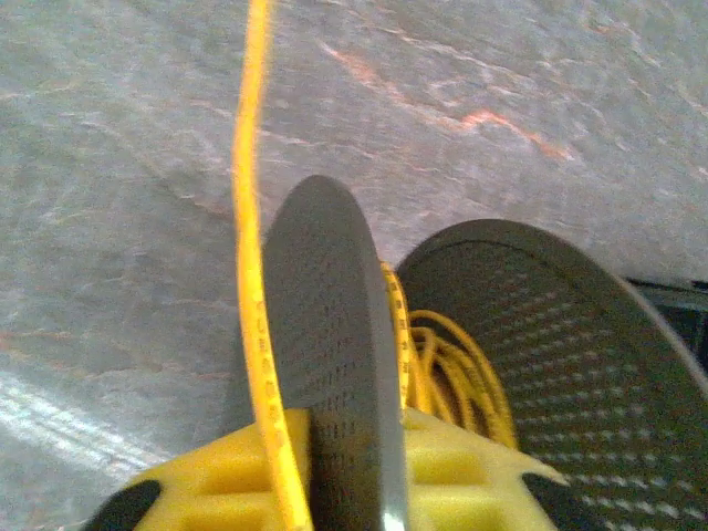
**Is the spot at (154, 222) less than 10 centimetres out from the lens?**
no

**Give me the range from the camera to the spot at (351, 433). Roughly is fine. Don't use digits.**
six centimetres

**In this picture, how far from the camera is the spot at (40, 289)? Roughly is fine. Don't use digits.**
nineteen centimetres

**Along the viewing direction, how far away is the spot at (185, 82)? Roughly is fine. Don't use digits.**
twenty centimetres

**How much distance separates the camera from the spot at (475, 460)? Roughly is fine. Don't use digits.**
seven centimetres

